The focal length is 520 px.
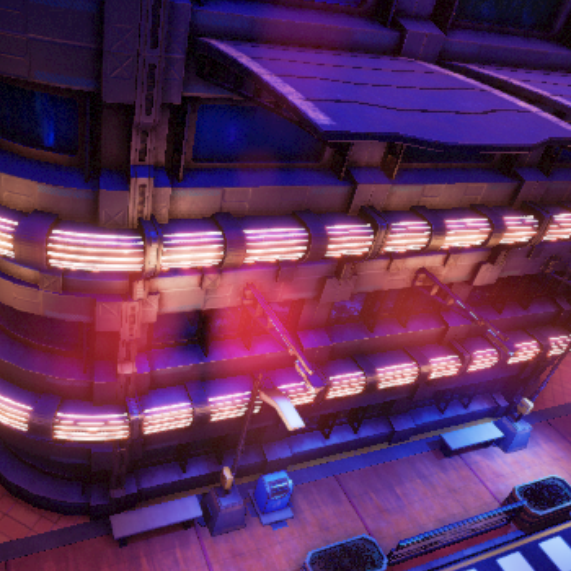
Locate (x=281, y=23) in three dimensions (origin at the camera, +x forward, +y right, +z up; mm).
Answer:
(8657, -118, 4343)

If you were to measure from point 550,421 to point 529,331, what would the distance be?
6159mm

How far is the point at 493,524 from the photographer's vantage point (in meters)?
17.2

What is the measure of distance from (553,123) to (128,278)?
7.51 m

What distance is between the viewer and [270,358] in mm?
13673

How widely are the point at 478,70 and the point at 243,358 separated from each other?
26.2 feet

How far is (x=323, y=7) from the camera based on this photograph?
941 cm

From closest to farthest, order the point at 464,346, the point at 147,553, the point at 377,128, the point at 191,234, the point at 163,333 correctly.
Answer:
the point at 377,128, the point at 191,234, the point at 163,333, the point at 147,553, the point at 464,346

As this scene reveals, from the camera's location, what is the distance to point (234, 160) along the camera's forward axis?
10.5m

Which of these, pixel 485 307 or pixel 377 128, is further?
pixel 485 307

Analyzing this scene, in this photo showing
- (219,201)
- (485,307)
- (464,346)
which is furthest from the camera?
(485,307)

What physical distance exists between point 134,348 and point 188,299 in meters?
1.61

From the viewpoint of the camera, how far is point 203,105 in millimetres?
9573

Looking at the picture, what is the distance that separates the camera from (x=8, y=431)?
12.5 meters

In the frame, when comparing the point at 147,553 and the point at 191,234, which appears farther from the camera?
the point at 147,553

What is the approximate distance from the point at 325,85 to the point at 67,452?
1080 centimetres

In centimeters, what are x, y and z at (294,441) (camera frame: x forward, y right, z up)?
(1732, 18, -508)

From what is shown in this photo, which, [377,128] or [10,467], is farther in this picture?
[10,467]

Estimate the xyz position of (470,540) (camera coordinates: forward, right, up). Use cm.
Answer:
(1691, 548, -776)

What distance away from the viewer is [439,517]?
1729 centimetres

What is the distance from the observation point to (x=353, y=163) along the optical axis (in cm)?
1166

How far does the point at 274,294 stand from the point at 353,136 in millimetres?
7276

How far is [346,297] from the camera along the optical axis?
43.9ft
